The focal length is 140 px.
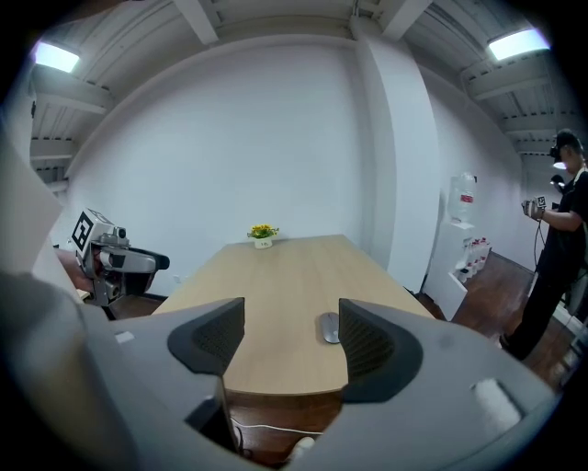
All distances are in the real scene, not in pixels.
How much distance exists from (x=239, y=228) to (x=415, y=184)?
1.41 metres

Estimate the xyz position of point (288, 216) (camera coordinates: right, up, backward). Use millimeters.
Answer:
(-45, 138, -1085)

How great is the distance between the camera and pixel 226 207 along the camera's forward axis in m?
1.04

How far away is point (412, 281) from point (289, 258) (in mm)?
1159

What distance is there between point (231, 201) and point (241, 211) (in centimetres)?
11.4

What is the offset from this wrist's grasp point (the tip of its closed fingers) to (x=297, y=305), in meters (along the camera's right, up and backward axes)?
(0.016, -0.195, -0.342)

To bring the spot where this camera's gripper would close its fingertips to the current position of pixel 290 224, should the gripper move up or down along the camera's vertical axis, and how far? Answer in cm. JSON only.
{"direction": "up", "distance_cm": 12.7}

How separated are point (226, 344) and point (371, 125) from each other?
4.714ft

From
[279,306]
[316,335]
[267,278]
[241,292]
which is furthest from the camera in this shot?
[267,278]

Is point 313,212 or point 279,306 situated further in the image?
point 313,212

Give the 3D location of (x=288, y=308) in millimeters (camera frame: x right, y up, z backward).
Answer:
(-19, -253, -438)

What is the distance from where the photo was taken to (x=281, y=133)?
0.90 metres

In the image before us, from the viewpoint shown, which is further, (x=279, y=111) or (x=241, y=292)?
(x=279, y=111)

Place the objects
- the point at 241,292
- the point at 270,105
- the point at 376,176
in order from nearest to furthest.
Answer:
the point at 241,292 < the point at 270,105 < the point at 376,176

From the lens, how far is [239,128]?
0.87 meters

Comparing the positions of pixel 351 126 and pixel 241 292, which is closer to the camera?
pixel 241 292

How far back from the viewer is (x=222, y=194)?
1.00 meters

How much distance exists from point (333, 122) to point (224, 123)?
2.763 ft

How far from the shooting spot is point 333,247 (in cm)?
89.6

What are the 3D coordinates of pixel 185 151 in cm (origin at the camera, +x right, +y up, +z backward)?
(-91.1, 69.0, -87.5)

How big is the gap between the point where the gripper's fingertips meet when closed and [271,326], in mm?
351

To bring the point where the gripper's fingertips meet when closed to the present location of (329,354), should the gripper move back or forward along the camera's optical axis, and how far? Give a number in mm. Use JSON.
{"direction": "forward", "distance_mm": 163}

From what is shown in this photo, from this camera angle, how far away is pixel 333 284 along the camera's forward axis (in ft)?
1.76

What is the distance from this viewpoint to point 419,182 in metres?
0.79

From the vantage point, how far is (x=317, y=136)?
3.006ft

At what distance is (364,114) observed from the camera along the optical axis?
861mm

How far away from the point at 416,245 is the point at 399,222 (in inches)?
11.63
